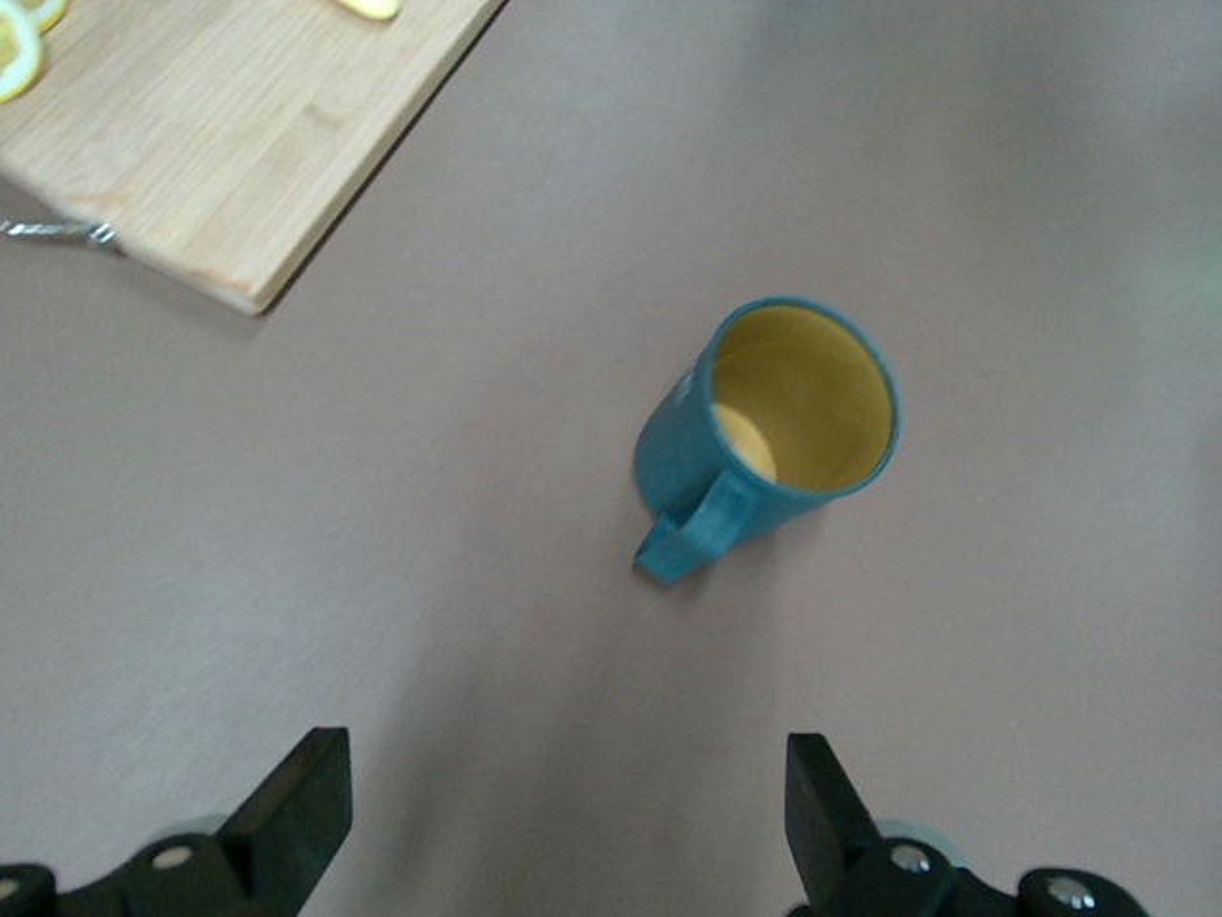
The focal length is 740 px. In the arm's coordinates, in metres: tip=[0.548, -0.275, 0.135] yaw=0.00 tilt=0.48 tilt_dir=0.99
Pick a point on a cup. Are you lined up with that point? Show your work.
Cup: pixel (772, 430)
Spot straight below the gripper: (494, 729)
Gap right in the picture ~ 0.124 m
Gap up in the picture ~ 0.132 m
Picture right, in the arm's axes = (cos(yaw), sin(yaw)) = (cos(0.00), sin(0.00)) = (1.000, 0.000)
Picture up, in the arm's axes = (-sin(yaw), cos(yaw)) = (0.000, 1.000)
Move = gap right * picture right + gap up * picture up = 0.124 * (1.000, 0.000) + 0.132 * (0.000, 1.000) = (0.124, 0.132) m
Goal = tip + move = (0.548, -0.275) + (0.124, 0.132) = (0.672, -0.143) m
Distance to move = sqrt(0.124**2 + 0.132**2) = 0.181 m
Lined up (within 0.02 m)? 0.181 >= 0.02, so no
